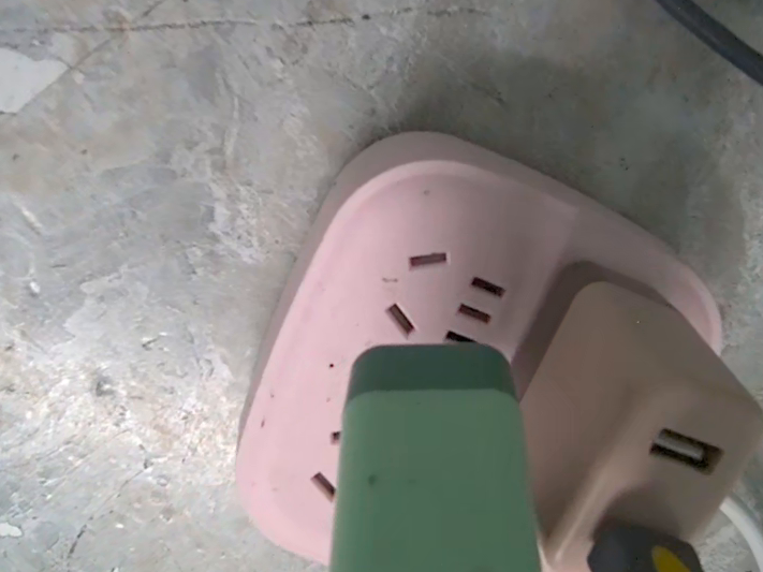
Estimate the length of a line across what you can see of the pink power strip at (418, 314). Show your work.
True size: about 8.8 cm
Endpoints: (245, 409), (609, 212)
Size in the image = sqrt((609 - 245)^2 + (409 - 212)^2) = 414 px
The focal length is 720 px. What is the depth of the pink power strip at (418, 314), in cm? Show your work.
Distance = focal length * true size / size in the image = 720 * 8.8 / 414 = 15.3 cm
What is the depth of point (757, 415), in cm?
12.0
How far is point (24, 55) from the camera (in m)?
0.15
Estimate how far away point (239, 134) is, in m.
0.17
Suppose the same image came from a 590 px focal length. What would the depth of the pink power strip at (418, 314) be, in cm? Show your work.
Distance = focal length * true size / size in the image = 590 * 8.8 / 414 = 12.5 cm
